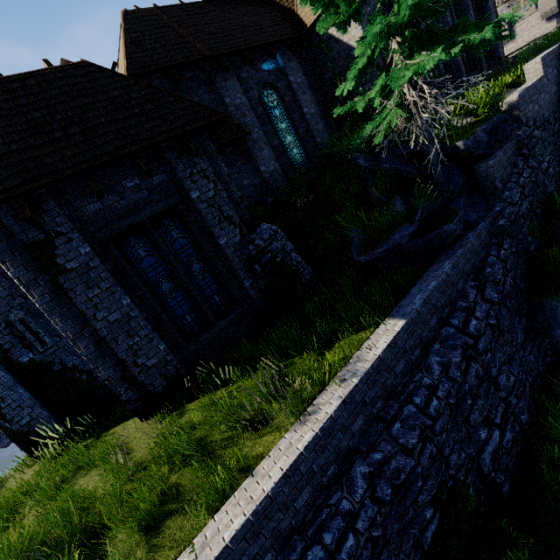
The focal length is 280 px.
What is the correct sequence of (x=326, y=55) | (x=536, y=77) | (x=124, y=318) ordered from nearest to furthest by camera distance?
(x=124, y=318) < (x=536, y=77) < (x=326, y=55)

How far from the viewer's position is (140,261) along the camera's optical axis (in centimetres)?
743

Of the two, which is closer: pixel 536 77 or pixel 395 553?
pixel 395 553

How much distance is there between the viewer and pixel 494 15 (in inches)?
742

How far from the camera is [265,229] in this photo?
8984 millimetres

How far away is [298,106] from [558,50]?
10789 mm

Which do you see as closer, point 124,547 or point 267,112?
point 124,547

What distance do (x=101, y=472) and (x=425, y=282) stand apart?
8.79 m

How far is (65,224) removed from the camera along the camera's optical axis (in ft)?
20.7

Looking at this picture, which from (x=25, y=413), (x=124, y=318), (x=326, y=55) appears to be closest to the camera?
(x=124, y=318)

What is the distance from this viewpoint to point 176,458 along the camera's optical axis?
5.05m

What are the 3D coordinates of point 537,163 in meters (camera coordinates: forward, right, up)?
(9.30, 8.56, 3.88)

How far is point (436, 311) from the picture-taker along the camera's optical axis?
21.4 feet

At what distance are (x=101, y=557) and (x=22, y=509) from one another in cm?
409

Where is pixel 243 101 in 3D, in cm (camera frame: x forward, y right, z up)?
(1199, -156, 763)

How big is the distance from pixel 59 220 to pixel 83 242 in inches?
25.4

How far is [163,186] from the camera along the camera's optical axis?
301 inches

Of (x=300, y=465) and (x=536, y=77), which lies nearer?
(x=300, y=465)

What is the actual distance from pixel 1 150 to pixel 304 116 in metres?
11.9

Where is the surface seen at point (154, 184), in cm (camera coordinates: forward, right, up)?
(752, -337, 257)

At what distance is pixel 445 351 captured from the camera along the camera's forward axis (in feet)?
20.3

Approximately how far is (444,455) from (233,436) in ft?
13.4

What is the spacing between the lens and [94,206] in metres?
6.80
